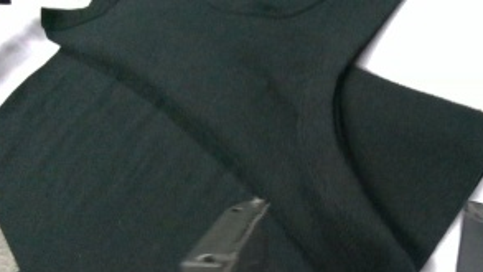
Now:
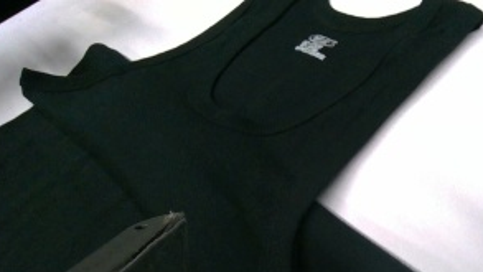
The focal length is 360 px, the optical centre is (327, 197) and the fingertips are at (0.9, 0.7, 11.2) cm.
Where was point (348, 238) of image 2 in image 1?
[394, 91]
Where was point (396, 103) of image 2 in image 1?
out of view
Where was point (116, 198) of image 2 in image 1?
[147, 111]
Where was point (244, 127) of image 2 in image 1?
[266, 10]
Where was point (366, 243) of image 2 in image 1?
[416, 94]
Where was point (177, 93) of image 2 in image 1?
out of view
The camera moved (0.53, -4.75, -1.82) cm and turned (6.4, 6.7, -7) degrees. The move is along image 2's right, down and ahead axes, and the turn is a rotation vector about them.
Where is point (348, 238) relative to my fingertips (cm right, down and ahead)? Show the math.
In image 1: (394, 91)
Lens distortion: small
Without the rotation = (394, 91) rotated by (-6.4, -6.7, 7) degrees = (360, 141)
Parallax in y = 141 − 238 = -97 px
Pixels from centre = 141 − 197 = -56 px
Depth = (focal length × move down − pixels from centre × move ahead) / parallax = (360 × (-4.75) − (-56) × (-1.82)) / (-97) = (-1710 − 101.92) / (-97) = -1811.92 / (-97) = 18.7 cm
Right of the camera = (x − centre x) × depth / focal length = (348 − 327) × 18.7 / 360 = 1.1 cm
Down from the camera = (y − centre y) × depth / focal length = (238 − 197) × 18.7 / 360 = 2.1 cm
Offset = (right, down, depth) − fingertips = (1.1, 2.1, 18.7) − (0.9, 0.7, 11.2) = (0.2, 1.4, 7.5) cm
Between the fingers? no
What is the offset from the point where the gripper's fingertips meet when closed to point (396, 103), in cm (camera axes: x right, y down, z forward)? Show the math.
In image 1: out of view, so can't triangulate
Depth ≈ 22.6 cm
Right of the camera = (x − centre x) × depth / focal length = (396 − 327) × 22.6 / 360 = 4.3 cm
Down from the camera = (y − centre y) × depth / focal length = (103 − 197) × 22.6 / 360 = -5.9 cm
Offset = (right, down, depth) − fingertips = (4.3, -5.9, 22.6) − (0.9, 0.7, 11.2) = (3.4, -6.6, 11.4) cm
Between the fingers? no
